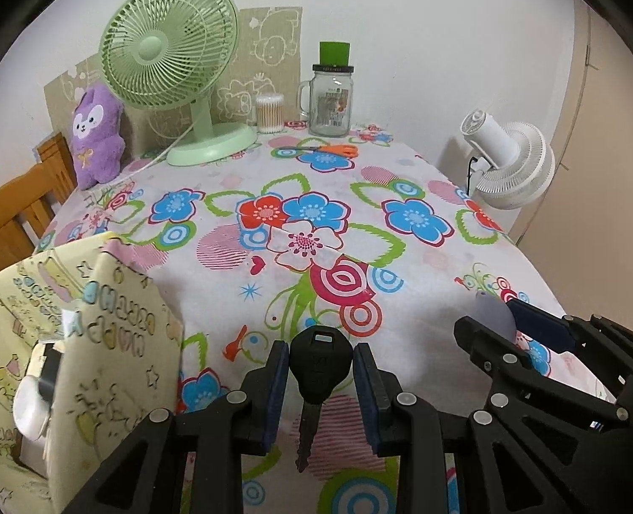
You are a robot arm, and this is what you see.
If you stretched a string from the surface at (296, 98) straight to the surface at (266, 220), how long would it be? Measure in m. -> 0.397 m
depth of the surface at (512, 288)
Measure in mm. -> 205 mm
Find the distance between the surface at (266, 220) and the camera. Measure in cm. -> 26.1 cm
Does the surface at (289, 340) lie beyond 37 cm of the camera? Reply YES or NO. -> NO
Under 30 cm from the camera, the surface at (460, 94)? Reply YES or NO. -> NO
